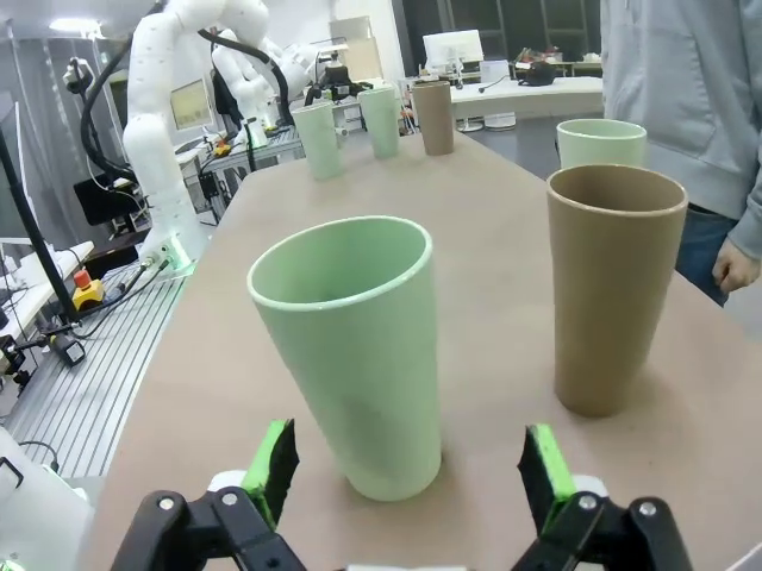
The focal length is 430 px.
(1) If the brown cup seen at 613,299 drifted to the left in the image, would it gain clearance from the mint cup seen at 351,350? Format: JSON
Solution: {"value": "no"}
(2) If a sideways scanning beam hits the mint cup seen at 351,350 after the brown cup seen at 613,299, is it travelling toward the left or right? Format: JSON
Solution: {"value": "left"}
